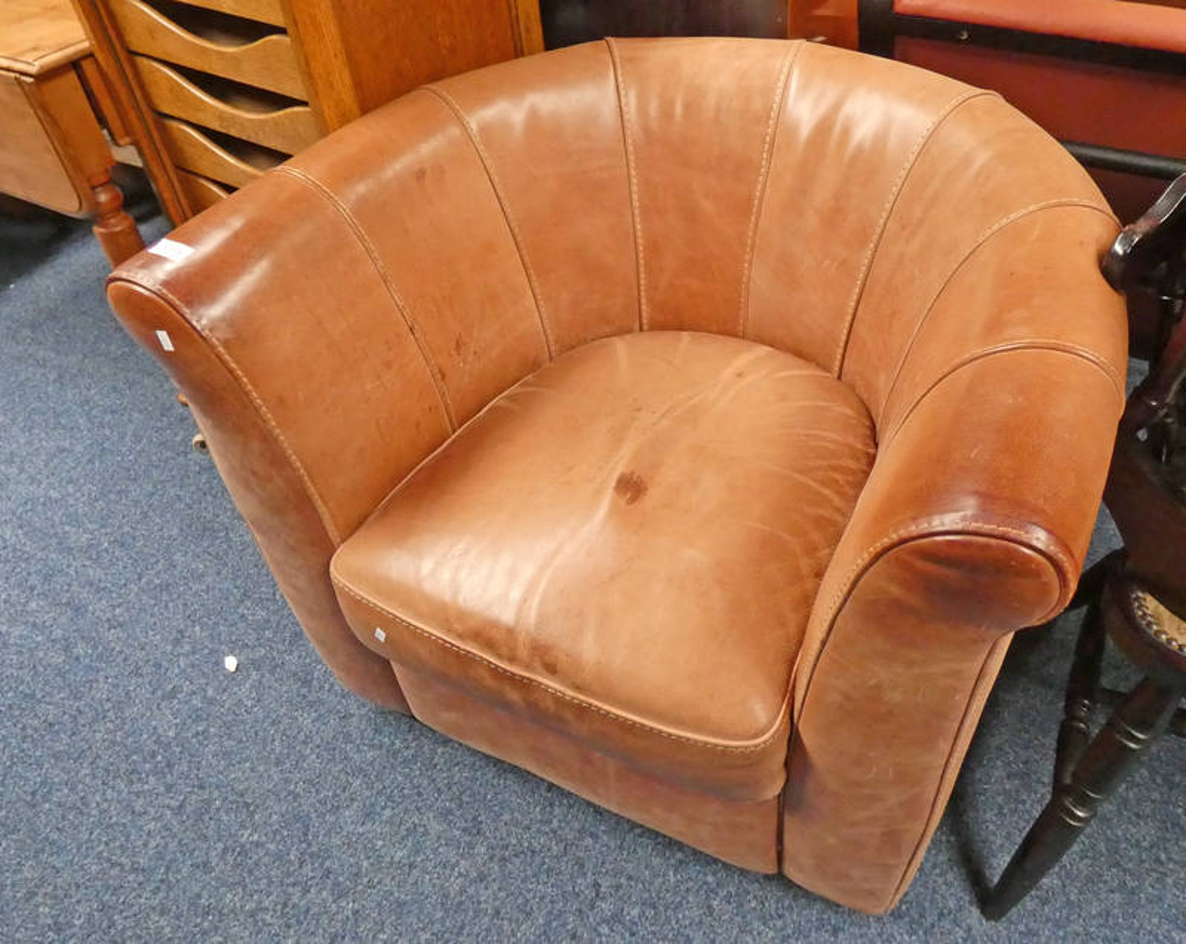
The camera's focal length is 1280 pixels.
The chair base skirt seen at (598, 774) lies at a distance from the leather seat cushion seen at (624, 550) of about 0.9 feet.
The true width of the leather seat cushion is 1.8 feet.
